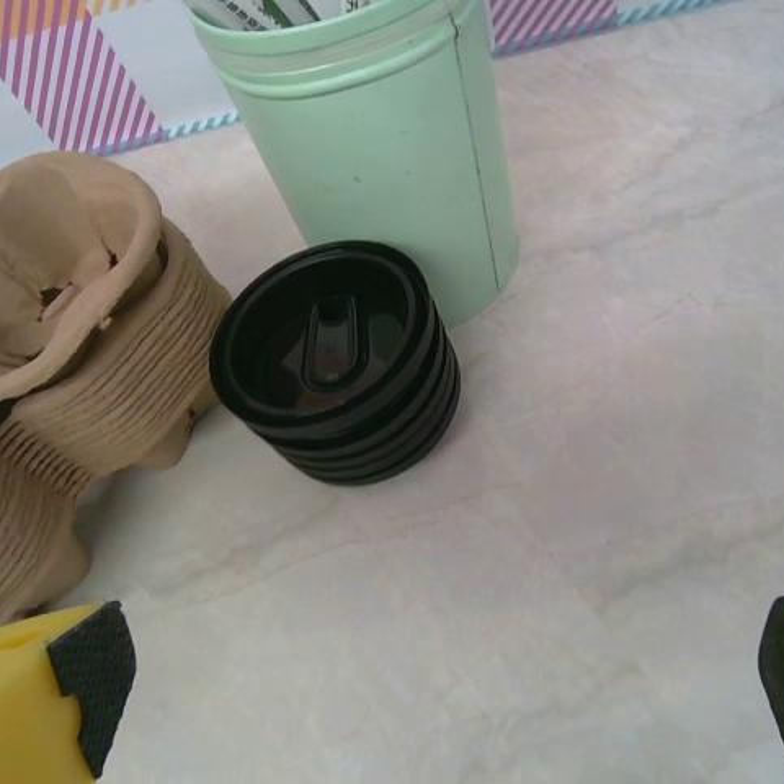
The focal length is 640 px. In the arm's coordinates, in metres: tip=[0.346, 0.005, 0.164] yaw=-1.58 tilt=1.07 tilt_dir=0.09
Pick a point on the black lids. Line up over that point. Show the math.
Black lids: at (337, 365)
Spot straight below the gripper: (527, 746)
Offset right in the image ≈ -0.060 m
Offset up in the image ≈ 0.131 m
Image right, in the arm's axes = (cos(yaw), sin(yaw)) = (cos(-1.58), sin(-1.58)) = (-0.009, -1.000)
Image up, in the arm's axes = (-sin(yaw), cos(yaw)) = (1.000, -0.009)
Move = offset right × image right + offset up × image up = -0.060 × (-0.009, -1.000) + 0.131 × (1.000, -0.009) = (0.132, 0.059) m
Goal = tip + move = (0.346, 0.005) + (0.132, 0.059) = (0.478, 0.064) m
Distance to move = √(0.132² + 0.059²) = 0.145 m
Lined up to begin with (within 0.02 m)? 0.145 ≥ 0.02, so no
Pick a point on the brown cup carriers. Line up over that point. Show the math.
Brown cup carriers: at (53, 394)
Spot straight below the gripper: (527, 746)
Offset right in the image ≈ -0.153 m
Offset up in the image ≈ 0.107 m
Image right, in the arm's axes = (cos(yaw), sin(yaw)) = (cos(-1.58), sin(-1.58)) = (-0.009, -1.000)
Image up, in the arm's axes = (-sin(yaw), cos(yaw)) = (1.000, -0.009)
Move = offset right × image right + offset up × image up = -0.153 × (-0.009, -1.000) + 0.107 × (1.000, -0.009) = (0.108, 0.152) m
Goal = tip + move = (0.346, 0.005) + (0.108, 0.152) = (0.454, 0.157) m
Distance to move = √(0.108² + 0.152²) = 0.186 m
Lined up to begin with (within 0.02 m)? 0.186 ≥ 0.02, so no
